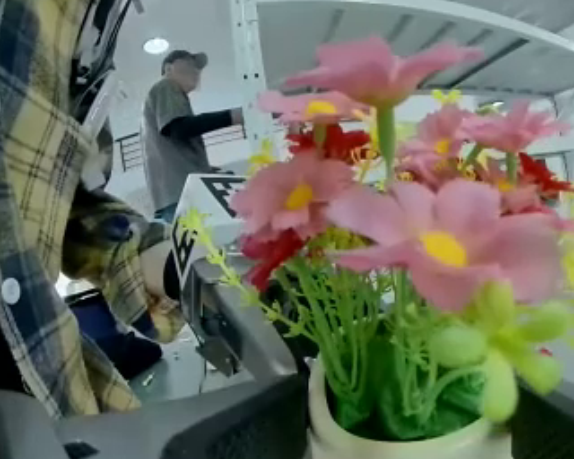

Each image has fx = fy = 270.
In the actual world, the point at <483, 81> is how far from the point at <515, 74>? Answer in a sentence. The segment joining the point at <483, 81> and the point at <515, 74> has a length of 17.2 centimetres.
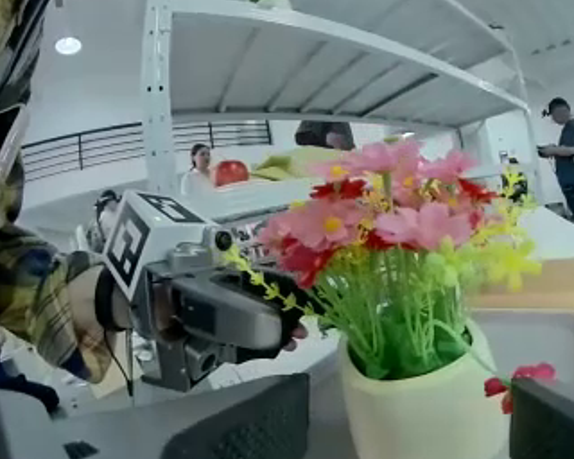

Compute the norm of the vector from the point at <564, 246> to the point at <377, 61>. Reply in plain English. Straight-line distance, the point at <564, 246> to the point at <377, 61>: 82.4 centimetres.
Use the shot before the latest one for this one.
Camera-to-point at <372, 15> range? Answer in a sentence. Looking through the camera, the point at <372, 15> is about 59.5 centimetres away.
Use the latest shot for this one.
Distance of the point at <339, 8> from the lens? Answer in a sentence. The point at <339, 8> appears at a camera distance of 106.7 centimetres.
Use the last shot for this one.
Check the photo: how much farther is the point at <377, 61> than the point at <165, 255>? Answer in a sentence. The difference in camera distance, the point at <377, 61> minus the point at <165, 255>, is 57.3 centimetres.
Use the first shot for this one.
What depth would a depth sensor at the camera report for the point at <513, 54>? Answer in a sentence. The distance between the lens and the point at <513, 54> is 72.8 centimetres.
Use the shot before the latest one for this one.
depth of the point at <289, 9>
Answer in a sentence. The estimated depth of the point at <289, 9> from the camera is 56.4 centimetres.
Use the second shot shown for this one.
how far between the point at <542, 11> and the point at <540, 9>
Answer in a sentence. The straight-line distance between the point at <542, 11> and the point at <540, 9> is 6.5 centimetres.
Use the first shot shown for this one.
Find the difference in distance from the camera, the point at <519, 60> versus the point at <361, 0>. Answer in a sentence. Along the optical axis, the point at <519, 60> is offset behind the point at <361, 0> by 23.5 centimetres.
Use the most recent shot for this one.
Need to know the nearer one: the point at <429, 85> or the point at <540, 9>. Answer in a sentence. Of the point at <429, 85> and the point at <540, 9>, the one in front from the camera's view is the point at <429, 85>.
